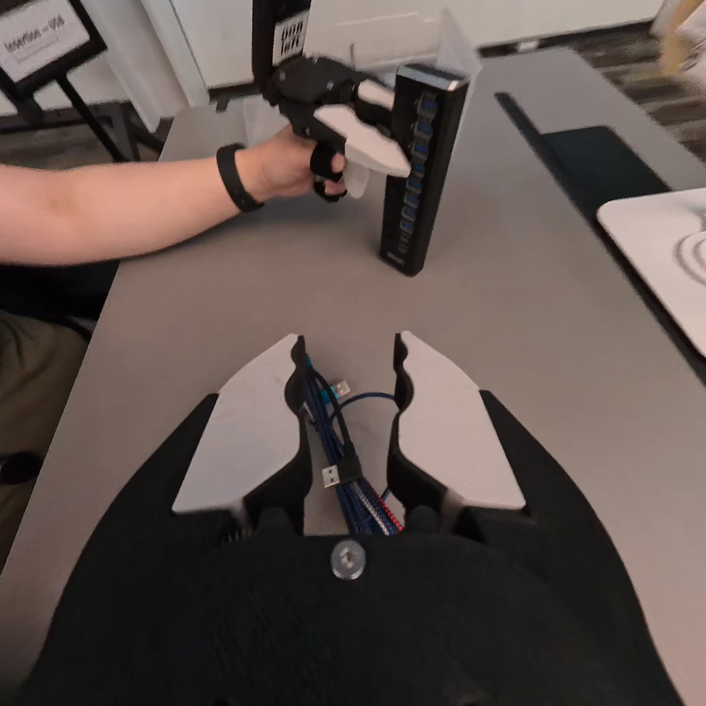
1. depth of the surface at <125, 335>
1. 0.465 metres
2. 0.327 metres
2
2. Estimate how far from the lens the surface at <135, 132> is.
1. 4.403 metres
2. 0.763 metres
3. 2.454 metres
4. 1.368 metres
4
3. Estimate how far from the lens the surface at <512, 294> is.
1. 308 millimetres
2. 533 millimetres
1
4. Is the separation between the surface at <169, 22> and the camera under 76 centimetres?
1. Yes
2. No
2
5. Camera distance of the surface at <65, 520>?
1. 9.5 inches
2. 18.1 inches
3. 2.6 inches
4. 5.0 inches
1
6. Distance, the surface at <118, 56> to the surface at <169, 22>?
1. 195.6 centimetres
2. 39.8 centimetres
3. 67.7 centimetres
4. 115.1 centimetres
2
